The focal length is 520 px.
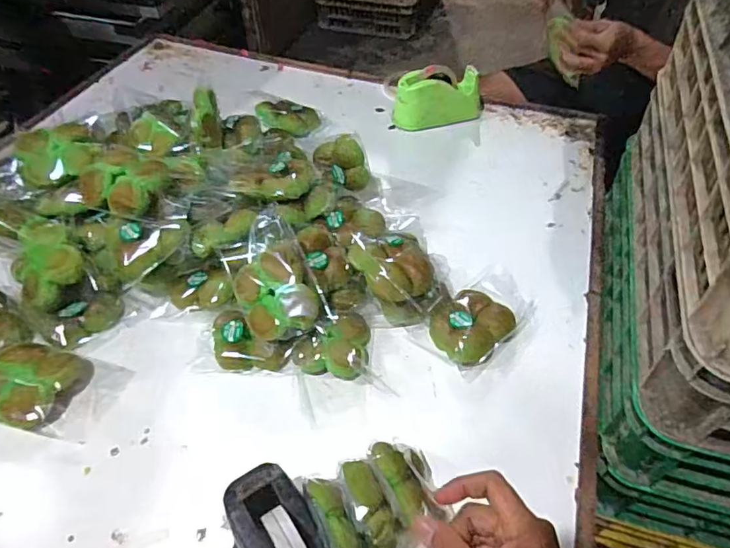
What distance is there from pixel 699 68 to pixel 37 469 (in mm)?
924

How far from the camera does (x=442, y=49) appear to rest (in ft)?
7.093

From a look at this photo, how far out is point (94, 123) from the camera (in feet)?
3.071

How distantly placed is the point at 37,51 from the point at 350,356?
139.5 cm

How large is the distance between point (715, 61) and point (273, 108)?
802 mm

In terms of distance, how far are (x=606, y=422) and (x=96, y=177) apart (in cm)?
78.0

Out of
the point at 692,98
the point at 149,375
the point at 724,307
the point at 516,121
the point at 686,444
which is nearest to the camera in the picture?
the point at 724,307

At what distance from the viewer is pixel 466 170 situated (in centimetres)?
104.8

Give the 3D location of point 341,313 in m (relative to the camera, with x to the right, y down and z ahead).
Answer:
(-0.035, 0.060, 0.779)

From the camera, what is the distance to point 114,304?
0.776 metres

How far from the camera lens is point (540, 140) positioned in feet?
3.654

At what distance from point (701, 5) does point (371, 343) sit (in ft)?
2.032

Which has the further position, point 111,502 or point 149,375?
point 149,375

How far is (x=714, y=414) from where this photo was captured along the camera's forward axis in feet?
1.635

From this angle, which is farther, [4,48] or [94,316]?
[4,48]

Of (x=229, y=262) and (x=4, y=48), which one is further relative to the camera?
(x=4, y=48)

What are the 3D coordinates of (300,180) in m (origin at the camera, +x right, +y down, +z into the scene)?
(-0.103, -0.151, 0.838)

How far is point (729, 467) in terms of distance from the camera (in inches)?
21.33

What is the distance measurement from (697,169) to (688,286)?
138mm

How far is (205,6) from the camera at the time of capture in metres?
1.520

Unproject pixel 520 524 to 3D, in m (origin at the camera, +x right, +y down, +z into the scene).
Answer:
(0.108, 0.172, 0.347)

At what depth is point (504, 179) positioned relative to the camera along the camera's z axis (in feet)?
3.367

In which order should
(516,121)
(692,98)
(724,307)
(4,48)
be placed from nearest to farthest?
(724,307), (692,98), (516,121), (4,48)
